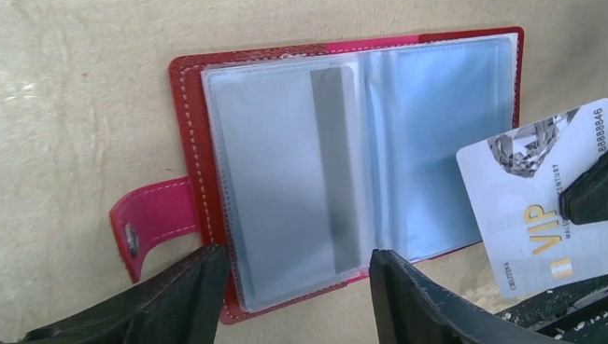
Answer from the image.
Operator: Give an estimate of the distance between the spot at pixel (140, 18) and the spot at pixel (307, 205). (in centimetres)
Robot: Approx. 8.9 cm
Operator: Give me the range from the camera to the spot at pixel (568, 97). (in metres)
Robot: Approx. 0.214 m
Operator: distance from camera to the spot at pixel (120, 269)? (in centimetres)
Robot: Approx. 14.5 cm
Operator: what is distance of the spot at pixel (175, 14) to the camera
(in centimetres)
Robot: Approx. 13.7 cm
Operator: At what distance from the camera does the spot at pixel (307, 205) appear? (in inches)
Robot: Approx. 6.4 in
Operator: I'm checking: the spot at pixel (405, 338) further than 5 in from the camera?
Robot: No
